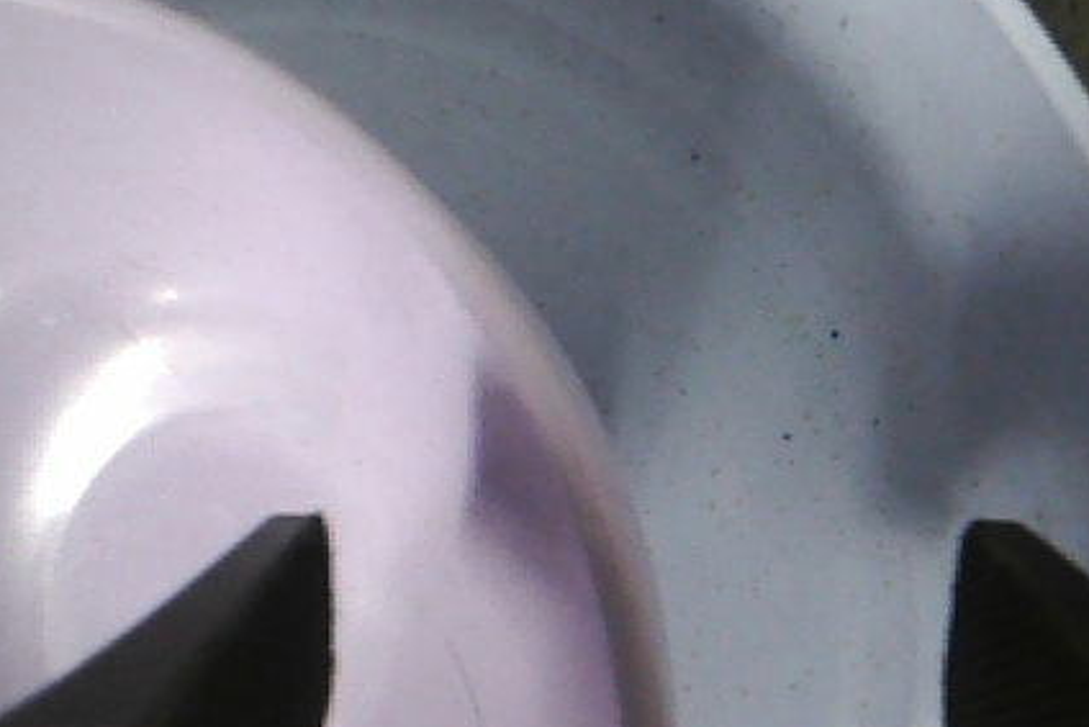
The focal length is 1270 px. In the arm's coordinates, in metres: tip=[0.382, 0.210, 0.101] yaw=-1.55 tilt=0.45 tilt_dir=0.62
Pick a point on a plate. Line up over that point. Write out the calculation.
Plate: at (818, 211)
Spot straight below the gripper: (653, 614)
Gap right in the image ≈ 0.013 m
Gap up in the image ≈ 0.040 m
Image right, in the arm's axes = (cos(yaw), sin(yaw)) = (cos(-1.55), sin(-1.55)) = (0.021, -1.000)
Image up, in the arm's axes = (-sin(yaw), cos(yaw)) = (1.000, 0.021)
Move = gap right · image right + gap up · image up = 0.013 · (0.021, -1.000) + 0.040 · (1.000, 0.021) = (0.040, -0.012) m
New position = tip + move = (0.382, 0.210) + (0.040, -0.012) = (0.422, 0.198) m
Distance to move = √(0.040² + (-0.012)²) = 0.042 m
Lined up to begin with (within 0.02 m)? 0.042 ≥ 0.02, so no
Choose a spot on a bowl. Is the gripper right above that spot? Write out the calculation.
Bowl: at (150, 309)
Spot straight below the gripper: (653, 614)
Gap right in the image ≈ -0.064 m
Gap up in the image ≈ 0.028 m
Image right, in the arm's axes = (cos(yaw), sin(yaw)) = (cos(-1.55), sin(-1.55)) = (0.021, -1.000)
Image up, in the arm's axes = (-sin(yaw), cos(yaw)) = (1.000, 0.021)
Move = gap right · image right + gap up · image up = -0.064 · (0.021, -1.000) + 0.028 · (1.000, 0.021) = (0.027, 0.065) m
New position = tip + move = (0.382, 0.210) + (0.027, 0.065) = (0.409, 0.275) m
Distance to move = √(0.027² + 0.065²) = 0.070 m
Lined up (within 0.02 m)? 0.070 ≥ 0.02, so no
